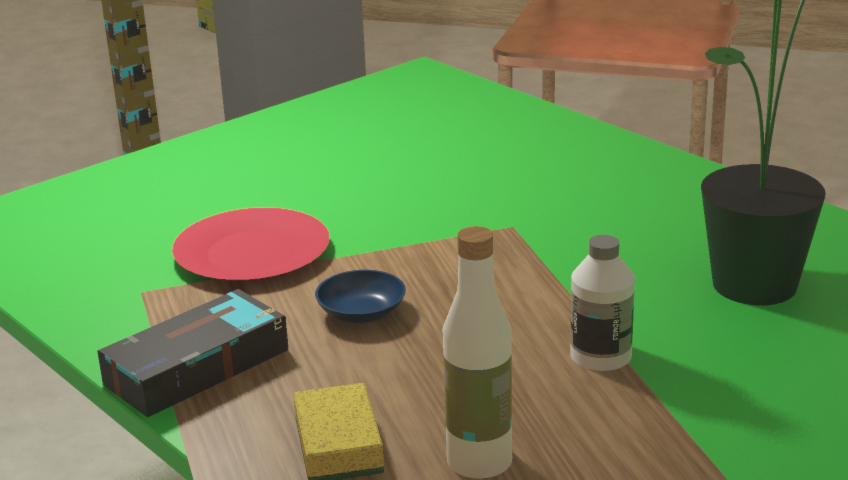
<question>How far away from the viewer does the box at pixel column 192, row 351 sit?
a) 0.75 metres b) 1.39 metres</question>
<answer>b)</answer>
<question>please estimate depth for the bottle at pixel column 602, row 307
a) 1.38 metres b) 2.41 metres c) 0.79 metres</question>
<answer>a)</answer>
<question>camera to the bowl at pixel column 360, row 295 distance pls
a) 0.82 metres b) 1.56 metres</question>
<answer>b)</answer>
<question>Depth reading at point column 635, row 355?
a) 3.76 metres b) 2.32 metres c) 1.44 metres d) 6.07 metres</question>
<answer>c)</answer>
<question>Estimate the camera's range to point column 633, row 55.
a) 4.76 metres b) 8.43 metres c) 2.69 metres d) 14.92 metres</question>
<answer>c)</answer>
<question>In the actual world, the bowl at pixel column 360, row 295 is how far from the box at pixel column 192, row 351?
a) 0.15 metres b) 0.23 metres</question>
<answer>b)</answer>
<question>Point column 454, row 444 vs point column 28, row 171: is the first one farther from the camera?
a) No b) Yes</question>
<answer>a)</answer>
